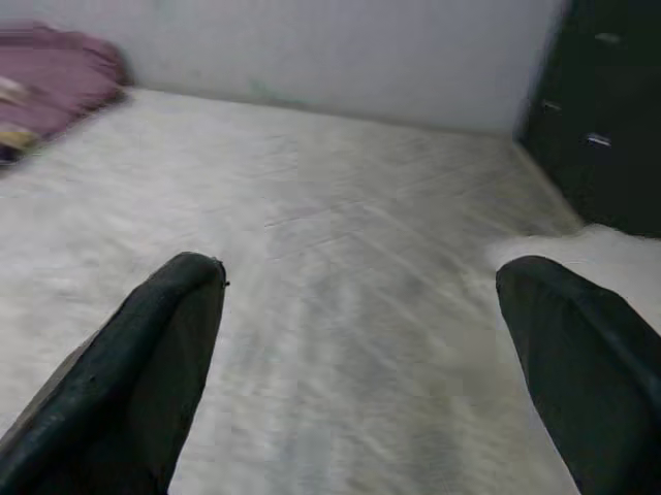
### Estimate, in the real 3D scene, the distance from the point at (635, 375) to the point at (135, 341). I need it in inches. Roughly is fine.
3

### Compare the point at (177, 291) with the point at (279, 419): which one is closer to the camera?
point at (177, 291)

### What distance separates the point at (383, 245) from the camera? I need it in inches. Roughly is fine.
30

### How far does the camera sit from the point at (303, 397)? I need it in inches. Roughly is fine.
19

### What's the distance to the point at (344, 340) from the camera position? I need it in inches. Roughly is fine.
22

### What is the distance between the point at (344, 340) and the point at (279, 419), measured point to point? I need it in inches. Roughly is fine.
6

